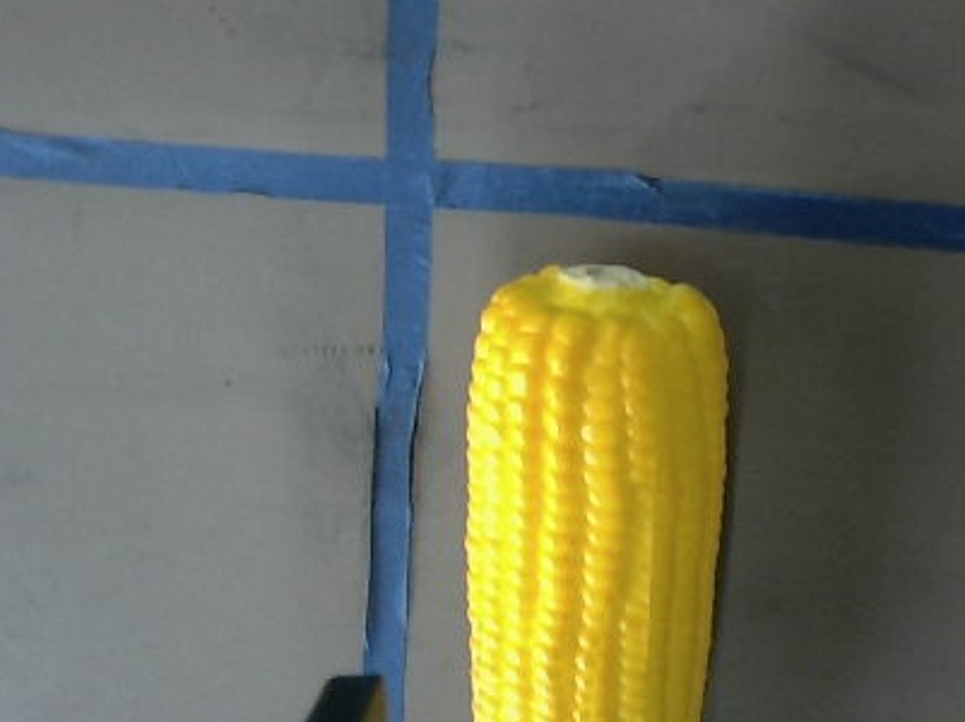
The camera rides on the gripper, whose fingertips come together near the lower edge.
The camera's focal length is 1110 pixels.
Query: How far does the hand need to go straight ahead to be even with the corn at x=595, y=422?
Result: 4.7 centimeters
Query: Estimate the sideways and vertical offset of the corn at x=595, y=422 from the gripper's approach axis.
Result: left: 1.9 centimeters, up: 2.9 centimeters
